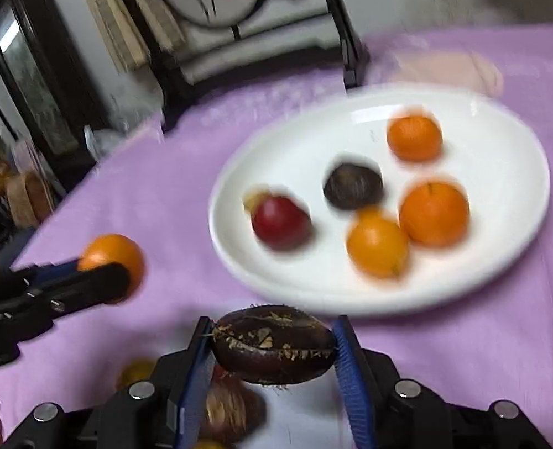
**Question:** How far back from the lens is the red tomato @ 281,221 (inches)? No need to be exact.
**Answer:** 9 inches.

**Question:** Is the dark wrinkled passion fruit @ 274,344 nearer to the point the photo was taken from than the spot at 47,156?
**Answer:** Yes.

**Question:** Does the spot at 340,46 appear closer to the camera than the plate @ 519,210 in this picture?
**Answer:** No.

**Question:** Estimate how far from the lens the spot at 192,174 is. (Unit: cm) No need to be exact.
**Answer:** 40 centimetres.

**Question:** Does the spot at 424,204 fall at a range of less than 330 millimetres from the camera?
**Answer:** Yes.

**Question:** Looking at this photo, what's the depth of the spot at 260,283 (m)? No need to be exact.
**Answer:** 0.19 metres.

